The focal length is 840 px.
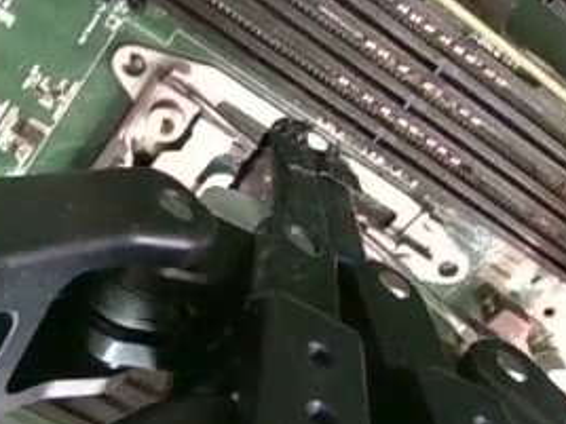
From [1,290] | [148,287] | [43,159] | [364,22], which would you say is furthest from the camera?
[43,159]

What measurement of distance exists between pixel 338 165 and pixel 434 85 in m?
0.043

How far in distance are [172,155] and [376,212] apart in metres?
0.052

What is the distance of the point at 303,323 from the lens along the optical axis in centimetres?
9.6

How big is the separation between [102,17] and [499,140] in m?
0.094

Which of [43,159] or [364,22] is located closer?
[364,22]

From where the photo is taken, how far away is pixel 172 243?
0.104 m

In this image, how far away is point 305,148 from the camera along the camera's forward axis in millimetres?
152

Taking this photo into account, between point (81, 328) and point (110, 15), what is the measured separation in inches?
3.72

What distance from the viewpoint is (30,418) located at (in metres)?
0.240

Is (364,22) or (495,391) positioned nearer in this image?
(495,391)

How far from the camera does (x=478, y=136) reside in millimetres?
195

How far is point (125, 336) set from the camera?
0.351 ft

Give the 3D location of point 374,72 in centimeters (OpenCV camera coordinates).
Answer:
(2.0, -3.0, 18.4)

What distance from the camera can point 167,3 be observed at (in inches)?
6.81

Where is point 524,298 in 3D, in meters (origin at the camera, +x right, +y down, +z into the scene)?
(0.063, 0.023, 0.222)

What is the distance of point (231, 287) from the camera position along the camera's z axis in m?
0.114

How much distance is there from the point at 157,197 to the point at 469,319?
136 millimetres

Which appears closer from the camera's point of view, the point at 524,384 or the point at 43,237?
the point at 43,237

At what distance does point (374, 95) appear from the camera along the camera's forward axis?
0.616 feet

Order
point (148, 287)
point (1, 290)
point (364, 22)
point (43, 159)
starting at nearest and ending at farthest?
1. point (1, 290)
2. point (148, 287)
3. point (364, 22)
4. point (43, 159)

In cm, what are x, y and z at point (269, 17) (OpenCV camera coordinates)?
(-0.3, -4.1, 17.7)
